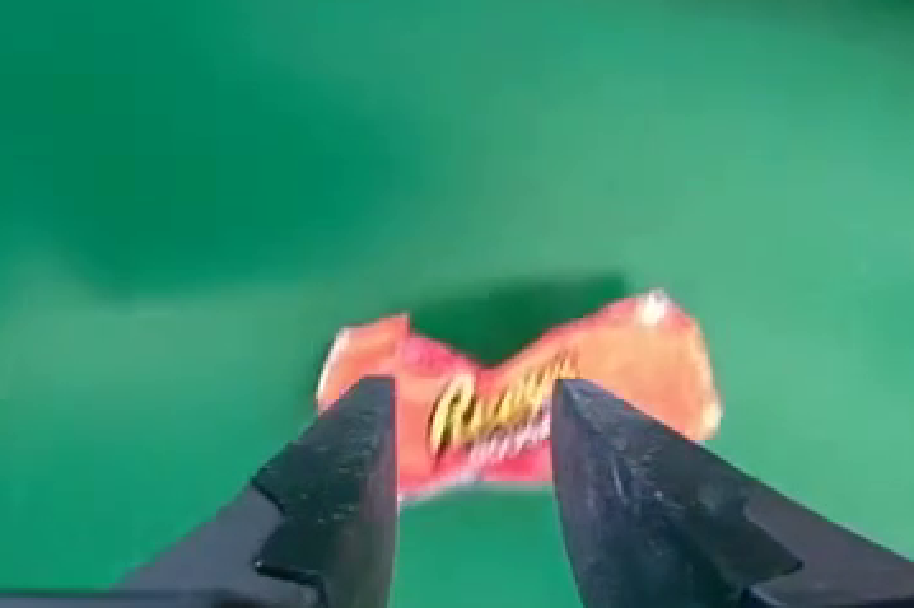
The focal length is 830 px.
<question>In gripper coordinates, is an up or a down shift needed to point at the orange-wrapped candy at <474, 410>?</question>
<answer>Down</answer>
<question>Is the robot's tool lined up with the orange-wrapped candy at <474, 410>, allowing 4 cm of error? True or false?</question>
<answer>True</answer>
